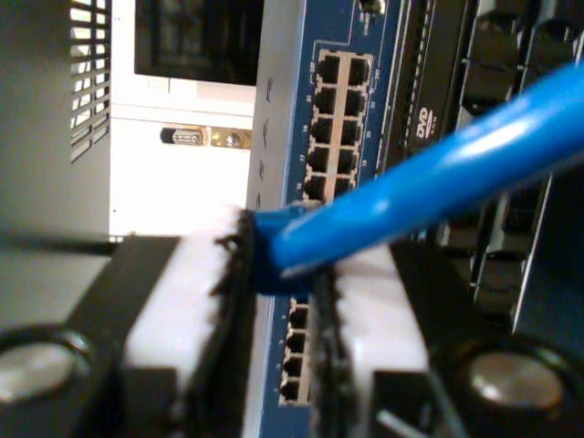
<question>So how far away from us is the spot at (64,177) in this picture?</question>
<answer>466 mm</answer>
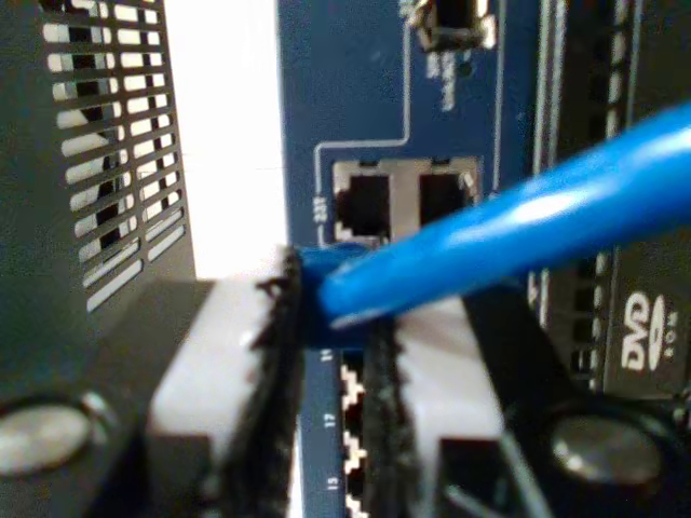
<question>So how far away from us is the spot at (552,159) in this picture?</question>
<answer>106 mm</answer>
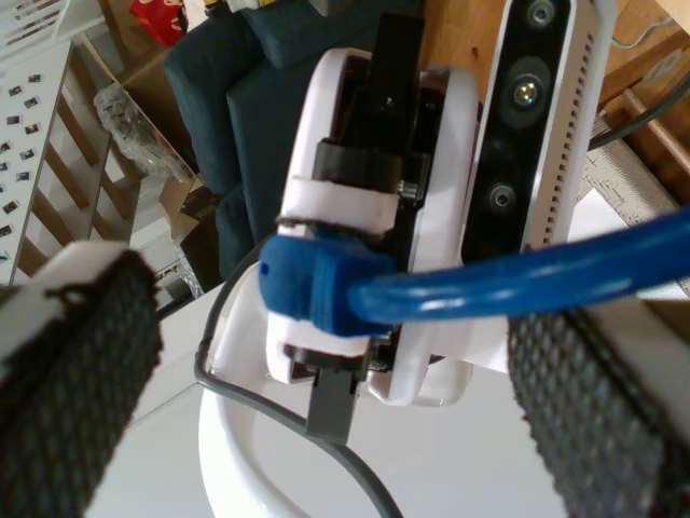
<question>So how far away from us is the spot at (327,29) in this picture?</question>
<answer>1890 mm</answer>
